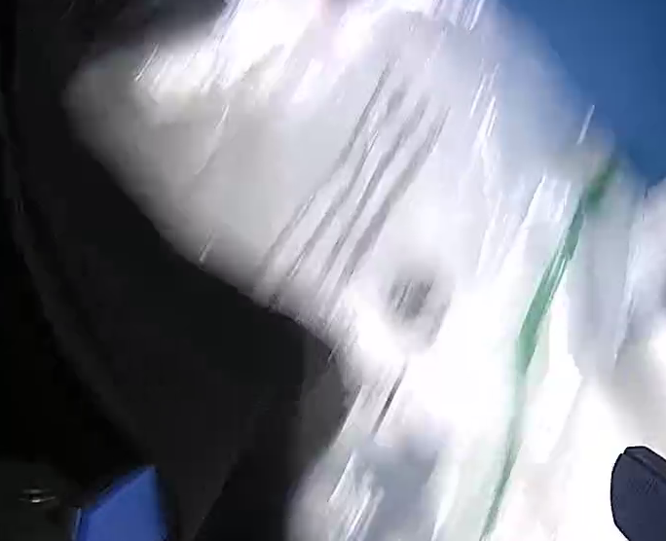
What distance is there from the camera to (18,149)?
0.235m

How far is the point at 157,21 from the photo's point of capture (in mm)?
313

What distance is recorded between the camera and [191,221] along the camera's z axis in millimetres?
284

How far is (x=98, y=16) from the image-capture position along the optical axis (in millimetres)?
296
